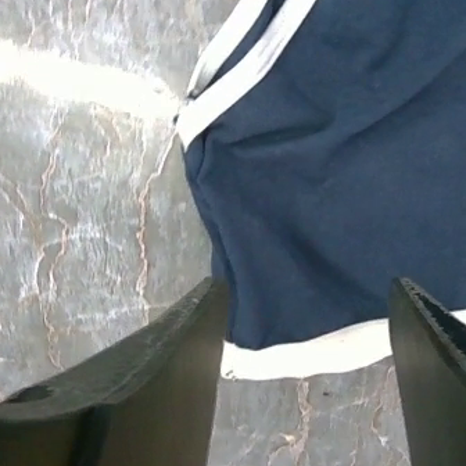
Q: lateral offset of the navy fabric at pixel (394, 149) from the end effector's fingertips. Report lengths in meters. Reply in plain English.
My estimate is 0.032m to the right.
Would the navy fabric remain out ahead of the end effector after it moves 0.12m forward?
no
